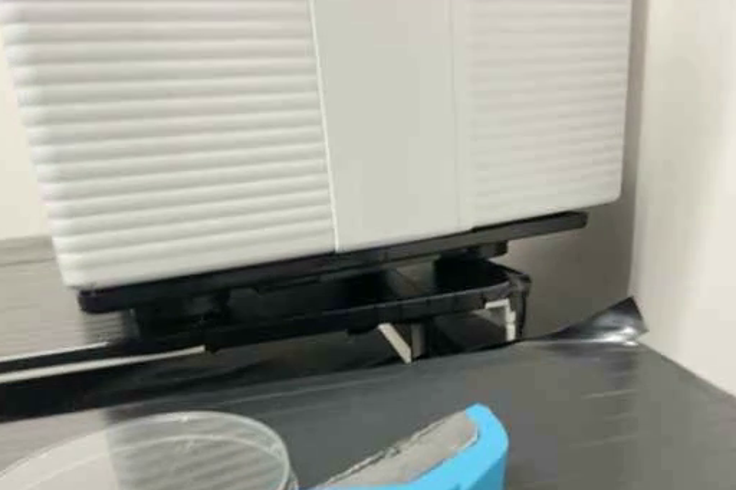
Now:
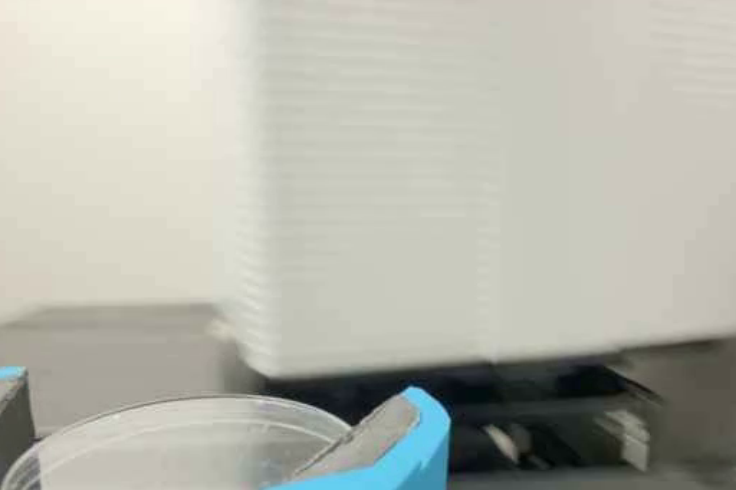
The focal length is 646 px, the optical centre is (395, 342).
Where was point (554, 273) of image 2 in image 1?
[397, 148]
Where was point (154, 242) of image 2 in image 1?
[0, 175]
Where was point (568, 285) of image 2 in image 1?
[414, 160]
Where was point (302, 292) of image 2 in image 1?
[106, 188]
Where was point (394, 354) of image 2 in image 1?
[230, 252]
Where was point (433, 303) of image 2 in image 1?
[266, 191]
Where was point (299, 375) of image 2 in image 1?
[120, 283]
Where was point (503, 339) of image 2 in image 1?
[351, 227]
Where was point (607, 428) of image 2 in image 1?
[478, 316]
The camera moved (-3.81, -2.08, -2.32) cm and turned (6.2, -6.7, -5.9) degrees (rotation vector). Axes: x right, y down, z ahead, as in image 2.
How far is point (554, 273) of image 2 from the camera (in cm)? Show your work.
Match in image 1: (397, 148)
Lens distortion: small
With the camera's turn undone = (397, 148) rotated by (-6.2, 6.7, 5.9) degrees = (488, 226)
Parallax in x = 488 − 554 = -66 px
Pixels from centre = 488 − 395 = 93 px
Depth = (focal length × move right − pixels from centre × move ahead) / parallax = (646 × (-3.81) − 93 × (-2.32)) / (-66) = (-2461.26 − (-215.76)) / (-66) = -2245.5 / (-66) = 34.0 cm
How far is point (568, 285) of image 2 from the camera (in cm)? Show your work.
Match in image 1: (414, 160)
Lens distortion: small
With the camera's turn undone = (414, 160) rotated by (-6.2, 6.7, 5.9) degrees = (504, 238)
Parallax in x = 504 − 568 = -64 px
Pixels from centre = 504 − 395 = 109 px
Depth = (focal length × move right − pixels from centre × move ahead) / parallax = (646 × (-3.81) − 109 × (-2.32)) / (-64) = (-2461.26 − (-252.88)) / (-64) = -2208.38 / (-64) = 34.5 cm
